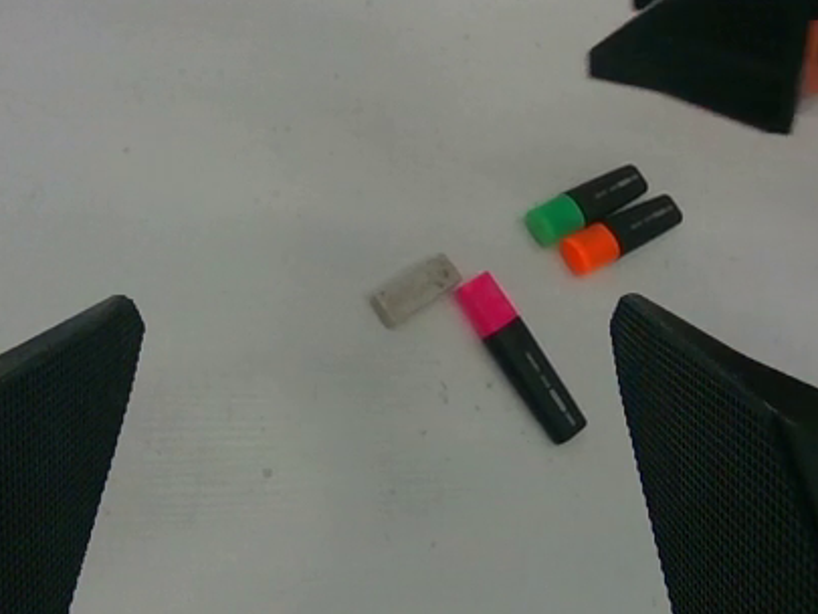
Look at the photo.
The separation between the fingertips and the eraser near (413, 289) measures 30 cm.
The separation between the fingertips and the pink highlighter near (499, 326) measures 31 cm.
